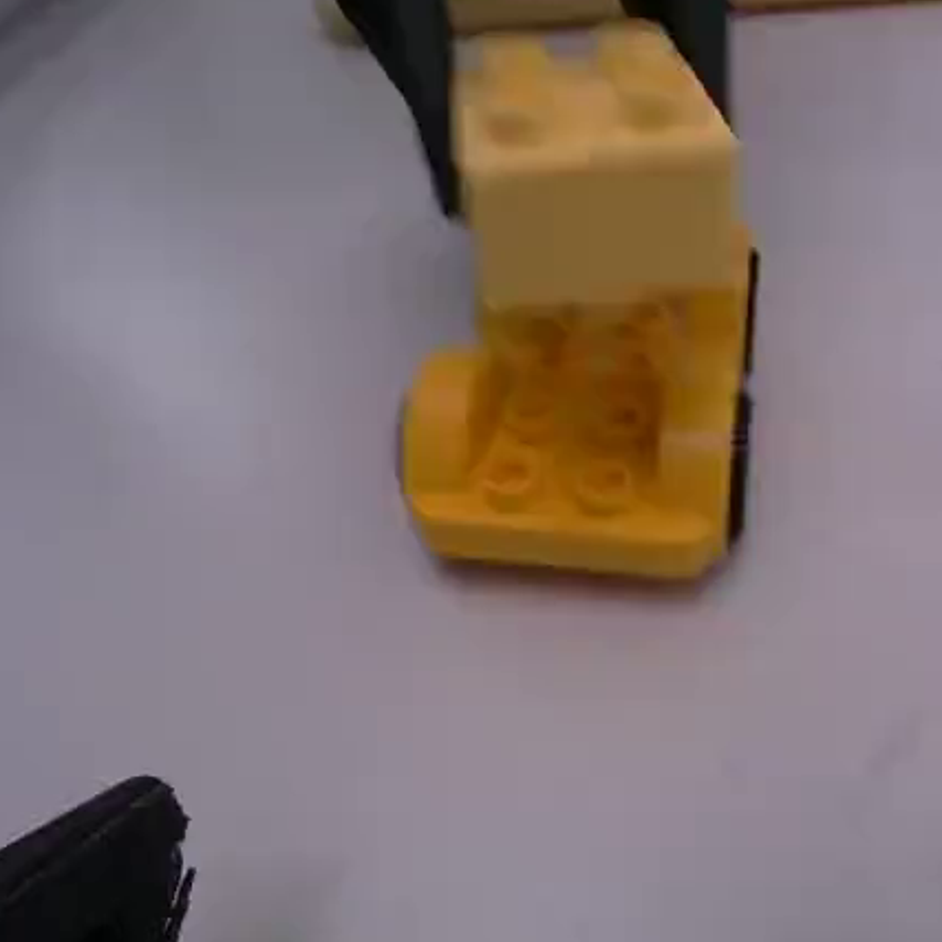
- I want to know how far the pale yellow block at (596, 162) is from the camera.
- 9.6 centimeters
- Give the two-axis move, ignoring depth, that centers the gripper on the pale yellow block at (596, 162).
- left by 0.0 centimeters and up by 6.5 centimeters
